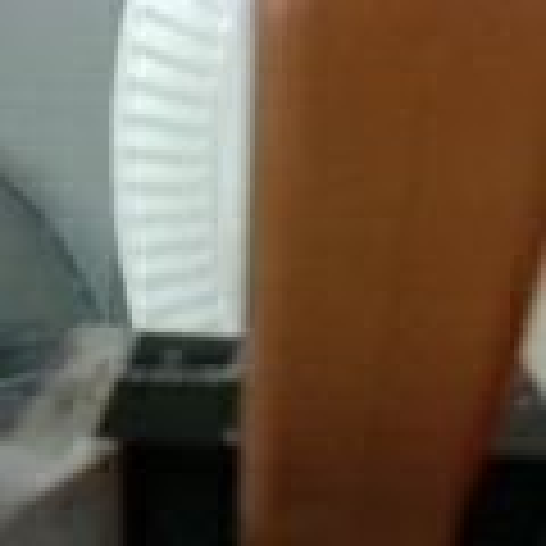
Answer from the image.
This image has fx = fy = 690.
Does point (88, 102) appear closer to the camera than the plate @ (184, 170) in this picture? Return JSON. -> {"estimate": false}
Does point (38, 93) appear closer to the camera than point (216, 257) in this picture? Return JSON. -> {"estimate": false}
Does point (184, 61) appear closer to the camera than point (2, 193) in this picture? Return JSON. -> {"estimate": true}
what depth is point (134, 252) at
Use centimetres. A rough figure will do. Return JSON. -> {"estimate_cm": 19}
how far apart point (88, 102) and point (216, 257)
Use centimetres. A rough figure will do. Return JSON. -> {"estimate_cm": 9}
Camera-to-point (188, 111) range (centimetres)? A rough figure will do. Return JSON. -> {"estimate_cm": 18}
